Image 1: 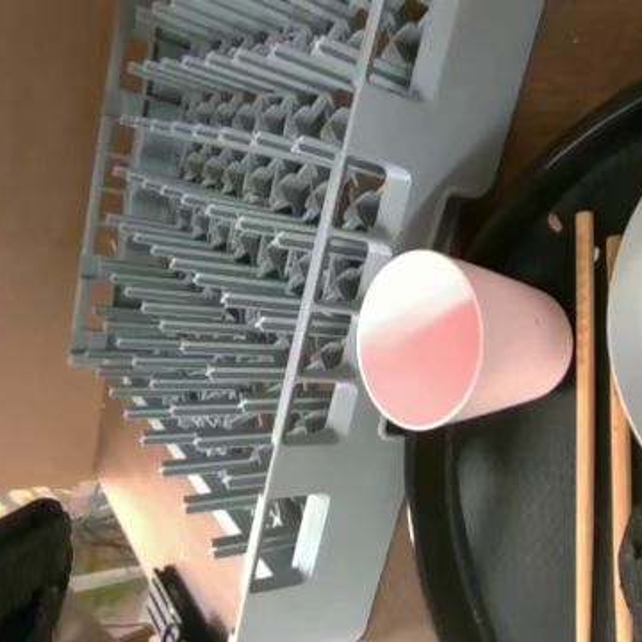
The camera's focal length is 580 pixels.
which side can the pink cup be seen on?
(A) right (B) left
A
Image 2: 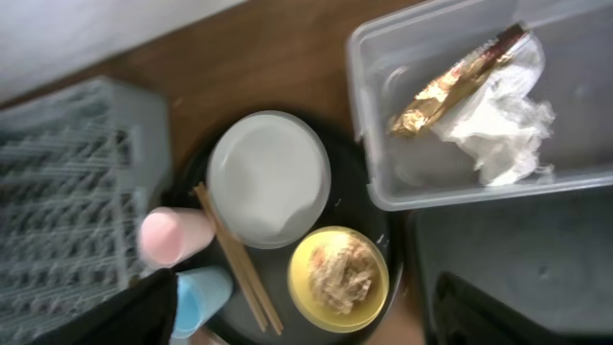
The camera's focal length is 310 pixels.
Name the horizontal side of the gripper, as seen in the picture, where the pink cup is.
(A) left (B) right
A
